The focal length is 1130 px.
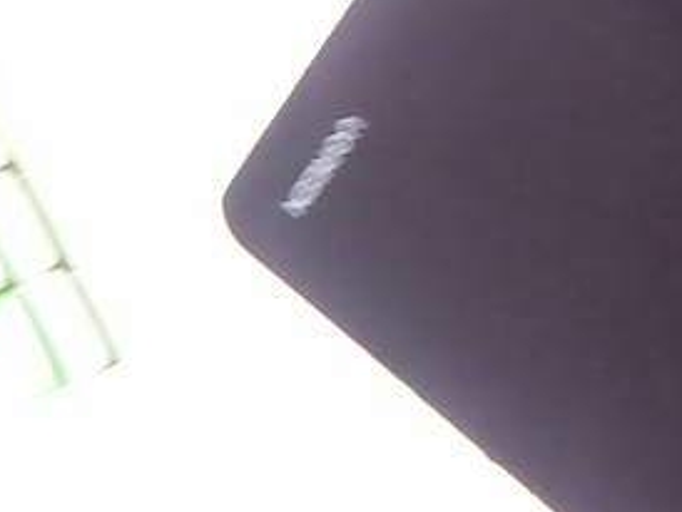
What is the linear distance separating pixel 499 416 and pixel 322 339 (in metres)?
0.060

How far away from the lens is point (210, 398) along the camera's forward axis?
1.240 feet

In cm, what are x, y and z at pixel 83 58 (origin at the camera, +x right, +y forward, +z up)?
(-7.9, 36.3, 6.2)

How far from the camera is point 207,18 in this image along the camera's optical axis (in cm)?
34.1

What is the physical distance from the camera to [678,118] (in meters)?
0.287

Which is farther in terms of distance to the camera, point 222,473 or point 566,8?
point 222,473

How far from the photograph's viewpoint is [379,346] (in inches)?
13.50

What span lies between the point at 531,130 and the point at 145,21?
125 millimetres

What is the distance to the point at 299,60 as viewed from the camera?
33.2cm

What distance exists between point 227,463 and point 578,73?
0.572 feet

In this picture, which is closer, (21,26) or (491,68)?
(491,68)

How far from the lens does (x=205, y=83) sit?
0.348m

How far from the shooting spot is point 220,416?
0.378m

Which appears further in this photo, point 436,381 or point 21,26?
point 21,26

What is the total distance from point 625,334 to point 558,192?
0.144 feet

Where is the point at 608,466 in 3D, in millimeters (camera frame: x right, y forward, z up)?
(76, 322, -60)

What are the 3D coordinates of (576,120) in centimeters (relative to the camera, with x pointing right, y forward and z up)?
(6.3, 29.9, 3.6)

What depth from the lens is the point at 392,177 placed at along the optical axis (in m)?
0.326

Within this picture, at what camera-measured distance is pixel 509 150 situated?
0.309m

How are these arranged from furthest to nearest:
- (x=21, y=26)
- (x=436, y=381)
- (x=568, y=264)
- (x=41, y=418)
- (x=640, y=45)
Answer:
(x=41, y=418), (x=21, y=26), (x=436, y=381), (x=568, y=264), (x=640, y=45)

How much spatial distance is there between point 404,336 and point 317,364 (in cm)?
3.3

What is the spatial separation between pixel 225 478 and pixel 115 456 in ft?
0.133

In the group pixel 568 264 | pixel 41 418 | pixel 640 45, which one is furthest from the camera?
pixel 41 418
